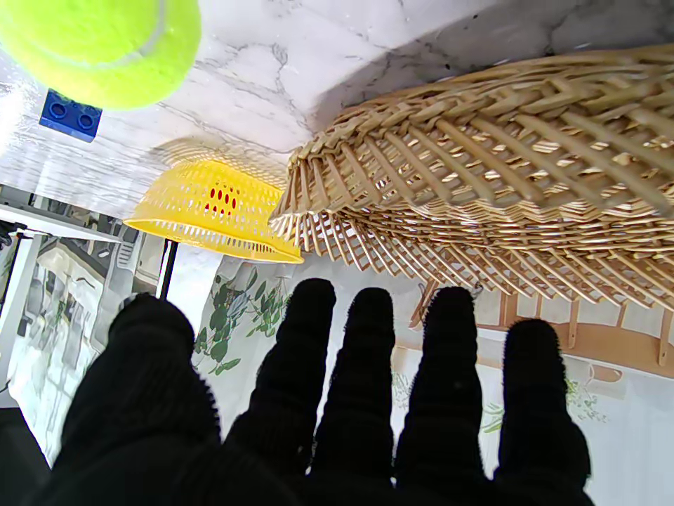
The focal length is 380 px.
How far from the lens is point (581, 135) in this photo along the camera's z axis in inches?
4.83

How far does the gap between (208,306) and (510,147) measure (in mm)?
1153

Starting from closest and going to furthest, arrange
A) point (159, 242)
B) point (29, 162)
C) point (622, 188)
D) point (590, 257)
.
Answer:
point (622, 188)
point (590, 257)
point (29, 162)
point (159, 242)

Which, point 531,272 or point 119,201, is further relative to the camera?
point 119,201

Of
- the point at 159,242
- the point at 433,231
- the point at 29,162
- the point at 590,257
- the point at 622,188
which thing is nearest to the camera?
the point at 622,188

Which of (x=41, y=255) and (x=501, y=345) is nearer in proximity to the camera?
(x=501, y=345)

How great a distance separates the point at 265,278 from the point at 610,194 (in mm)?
982

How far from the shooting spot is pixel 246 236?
0.347m

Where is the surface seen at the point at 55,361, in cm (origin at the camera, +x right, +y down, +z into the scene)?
(-152.0, 58.7, 205.4)

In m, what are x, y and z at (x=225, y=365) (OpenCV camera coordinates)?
(-0.297, 0.300, 1.017)

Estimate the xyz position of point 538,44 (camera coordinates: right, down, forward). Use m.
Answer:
(0.079, -0.081, 0.152)

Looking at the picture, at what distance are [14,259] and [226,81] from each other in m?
3.819

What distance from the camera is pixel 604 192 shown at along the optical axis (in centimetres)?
11.4

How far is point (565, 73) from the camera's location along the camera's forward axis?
14.0 cm

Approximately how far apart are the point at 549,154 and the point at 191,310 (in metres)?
1.239

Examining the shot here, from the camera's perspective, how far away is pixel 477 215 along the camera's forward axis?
0.314 metres

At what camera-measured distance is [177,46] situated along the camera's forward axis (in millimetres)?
134

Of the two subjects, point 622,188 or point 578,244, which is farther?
point 578,244

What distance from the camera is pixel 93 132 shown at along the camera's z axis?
0.278 m

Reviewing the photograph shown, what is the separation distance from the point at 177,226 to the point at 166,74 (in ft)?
1.119

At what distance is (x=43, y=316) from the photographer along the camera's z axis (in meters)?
2.385

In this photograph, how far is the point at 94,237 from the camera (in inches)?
66.84

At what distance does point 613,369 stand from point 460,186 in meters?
0.604
